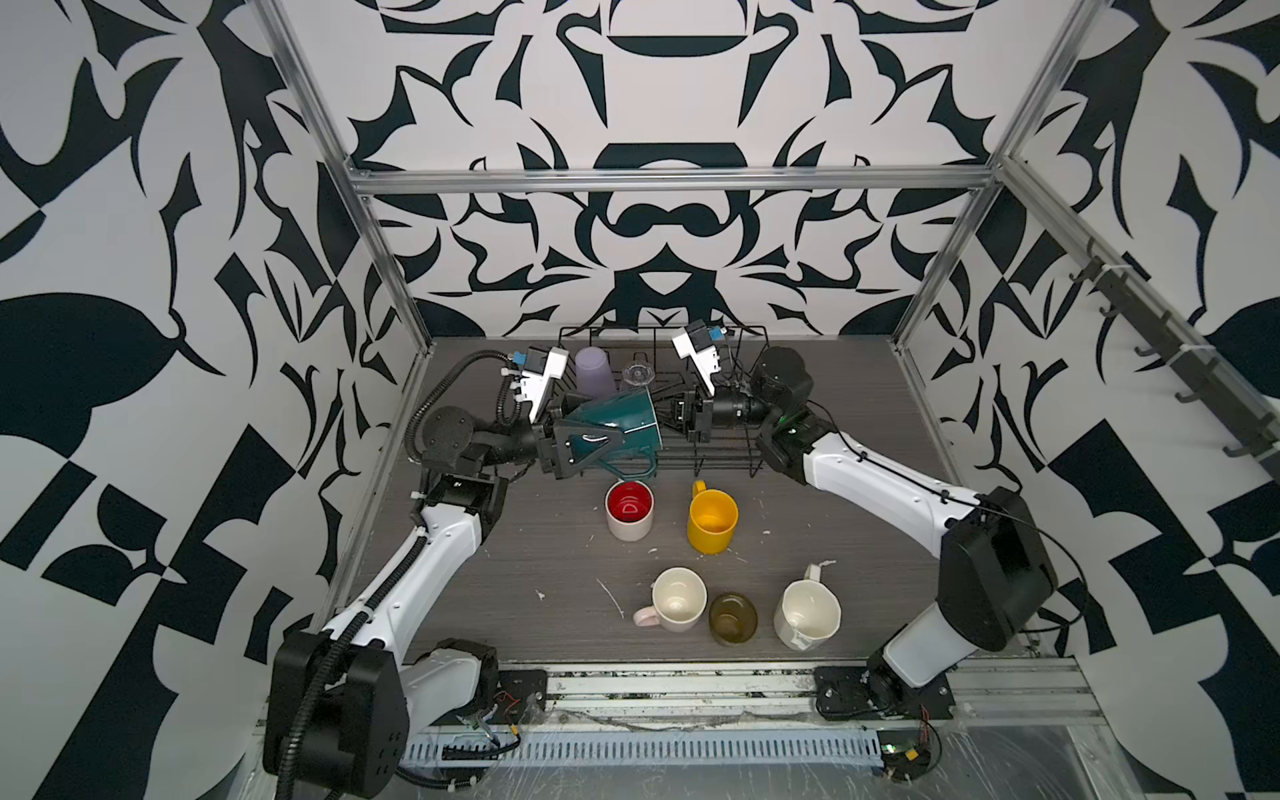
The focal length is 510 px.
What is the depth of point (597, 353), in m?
0.993
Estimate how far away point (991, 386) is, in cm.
96.7
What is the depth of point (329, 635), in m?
0.422
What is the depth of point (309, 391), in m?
0.865
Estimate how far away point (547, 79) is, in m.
0.833
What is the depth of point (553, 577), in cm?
87.7
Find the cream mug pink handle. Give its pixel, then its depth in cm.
(679, 602), 83.4 cm
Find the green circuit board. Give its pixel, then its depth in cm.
(903, 751), 72.1 cm
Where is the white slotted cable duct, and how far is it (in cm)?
(839, 748), 71.5 cm
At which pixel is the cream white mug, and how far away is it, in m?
(807, 613), 0.824 m
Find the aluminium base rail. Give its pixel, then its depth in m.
(1051, 696), 0.771 m
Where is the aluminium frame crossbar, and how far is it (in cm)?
(645, 180), 95.4 cm
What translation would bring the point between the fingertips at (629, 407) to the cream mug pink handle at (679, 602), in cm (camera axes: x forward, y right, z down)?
16.5, 7.7, 32.8
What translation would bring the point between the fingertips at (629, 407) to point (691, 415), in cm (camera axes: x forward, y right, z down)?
-1.6, 8.1, 1.1
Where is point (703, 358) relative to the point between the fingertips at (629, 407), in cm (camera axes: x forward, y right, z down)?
-2.6, 9.4, -6.3
